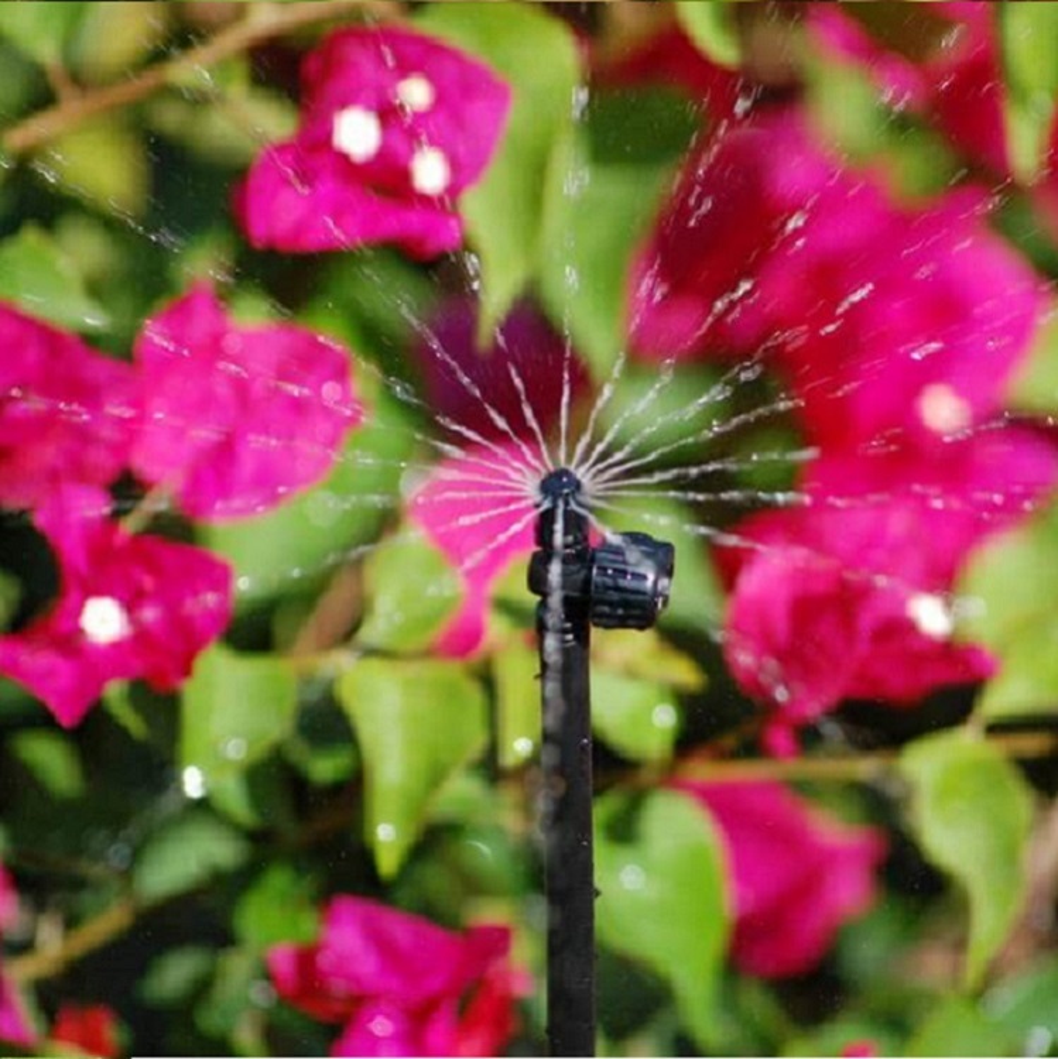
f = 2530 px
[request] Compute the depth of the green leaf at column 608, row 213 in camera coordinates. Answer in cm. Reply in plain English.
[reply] The green leaf at column 608, row 213 sits about 52.4 centimetres away.
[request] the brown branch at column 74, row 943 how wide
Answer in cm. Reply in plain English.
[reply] It's about 0.6 centimetres across.
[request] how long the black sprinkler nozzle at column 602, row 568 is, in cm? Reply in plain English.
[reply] I'd say 2.8 centimetres.
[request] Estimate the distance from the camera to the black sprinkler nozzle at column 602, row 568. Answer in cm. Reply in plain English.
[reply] About 41.4 centimetres.
